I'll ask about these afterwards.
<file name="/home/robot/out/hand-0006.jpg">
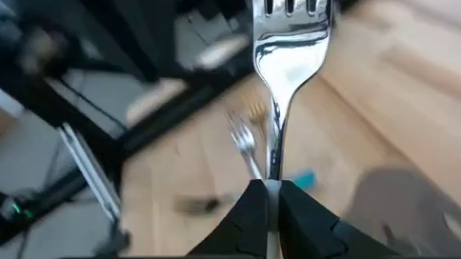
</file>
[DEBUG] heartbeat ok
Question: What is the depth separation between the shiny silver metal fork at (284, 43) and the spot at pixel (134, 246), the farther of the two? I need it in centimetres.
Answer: Around 28 cm.

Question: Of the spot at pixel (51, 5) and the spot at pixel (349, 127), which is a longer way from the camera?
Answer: The spot at pixel (349, 127).

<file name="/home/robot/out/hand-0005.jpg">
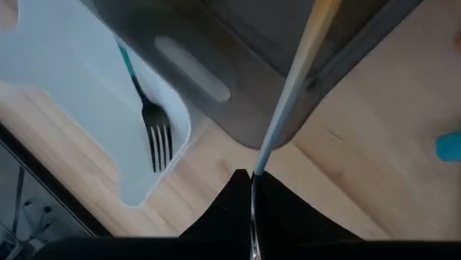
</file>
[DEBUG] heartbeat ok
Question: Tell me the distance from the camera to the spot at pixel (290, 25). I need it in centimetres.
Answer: Around 19 cm.

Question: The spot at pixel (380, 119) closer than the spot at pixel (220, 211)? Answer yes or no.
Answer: No.

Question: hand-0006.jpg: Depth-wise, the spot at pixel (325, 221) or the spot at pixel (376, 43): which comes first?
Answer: The spot at pixel (325, 221).

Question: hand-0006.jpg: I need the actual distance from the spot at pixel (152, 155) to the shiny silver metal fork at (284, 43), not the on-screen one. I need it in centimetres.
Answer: Around 43 cm.

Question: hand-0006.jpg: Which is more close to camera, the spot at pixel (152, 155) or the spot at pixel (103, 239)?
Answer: The spot at pixel (103, 239).

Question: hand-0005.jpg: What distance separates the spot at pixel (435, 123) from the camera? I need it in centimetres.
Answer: Around 17 cm.

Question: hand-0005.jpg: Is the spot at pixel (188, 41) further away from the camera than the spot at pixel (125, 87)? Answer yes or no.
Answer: No.

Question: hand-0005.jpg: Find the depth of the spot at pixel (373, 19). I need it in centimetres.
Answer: Around 16 cm.

